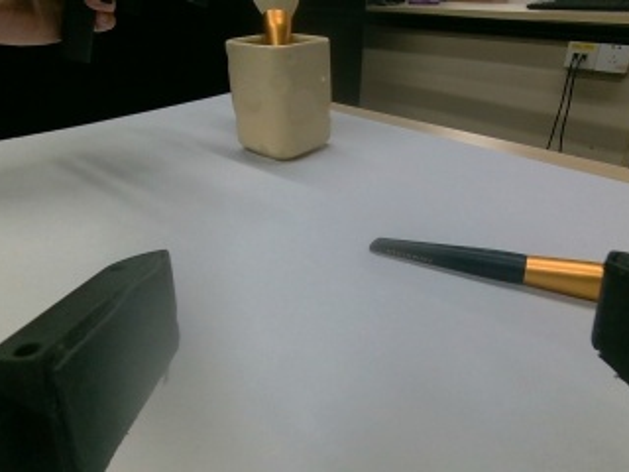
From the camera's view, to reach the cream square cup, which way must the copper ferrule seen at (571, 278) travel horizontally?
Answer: left
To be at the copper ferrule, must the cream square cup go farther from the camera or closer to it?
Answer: closer
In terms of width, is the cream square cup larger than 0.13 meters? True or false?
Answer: false
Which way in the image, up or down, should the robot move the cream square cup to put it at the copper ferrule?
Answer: down
